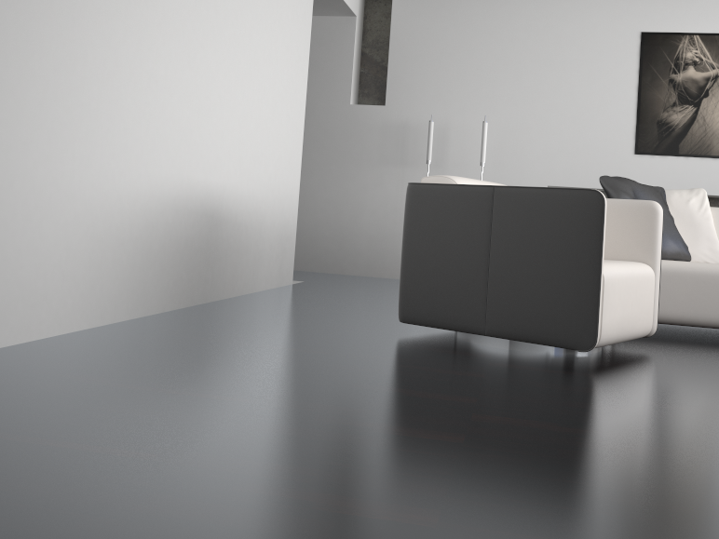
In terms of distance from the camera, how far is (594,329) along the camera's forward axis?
10.2 ft

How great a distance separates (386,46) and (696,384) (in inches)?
199

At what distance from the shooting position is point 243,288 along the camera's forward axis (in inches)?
188

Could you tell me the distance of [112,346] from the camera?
278 centimetres

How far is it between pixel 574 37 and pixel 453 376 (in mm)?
4791

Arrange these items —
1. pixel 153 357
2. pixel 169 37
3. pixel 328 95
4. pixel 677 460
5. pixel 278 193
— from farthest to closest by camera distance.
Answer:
pixel 328 95 → pixel 278 193 → pixel 169 37 → pixel 153 357 → pixel 677 460

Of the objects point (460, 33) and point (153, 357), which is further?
point (460, 33)

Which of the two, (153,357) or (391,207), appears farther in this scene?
(391,207)

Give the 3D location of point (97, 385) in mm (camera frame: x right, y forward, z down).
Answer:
(-686, 2184, 302)

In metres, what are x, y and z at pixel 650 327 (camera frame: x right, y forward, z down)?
(1.26, 3.62, 0.25)

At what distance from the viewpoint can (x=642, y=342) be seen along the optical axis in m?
3.94

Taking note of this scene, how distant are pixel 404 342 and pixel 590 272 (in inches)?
31.0

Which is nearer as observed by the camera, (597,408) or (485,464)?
(485,464)

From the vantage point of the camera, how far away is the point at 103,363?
248 cm

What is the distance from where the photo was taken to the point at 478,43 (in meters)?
6.81

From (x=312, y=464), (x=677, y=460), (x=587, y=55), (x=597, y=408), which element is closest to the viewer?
(x=312, y=464)

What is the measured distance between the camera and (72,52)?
2800mm

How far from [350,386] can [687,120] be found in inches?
201

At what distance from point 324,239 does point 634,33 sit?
3107 millimetres

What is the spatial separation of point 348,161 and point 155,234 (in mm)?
3670

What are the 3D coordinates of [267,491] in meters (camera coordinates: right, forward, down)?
(-0.16, 1.47, 0.38)

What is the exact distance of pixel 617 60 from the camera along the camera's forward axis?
659 cm

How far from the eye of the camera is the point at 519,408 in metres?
2.29
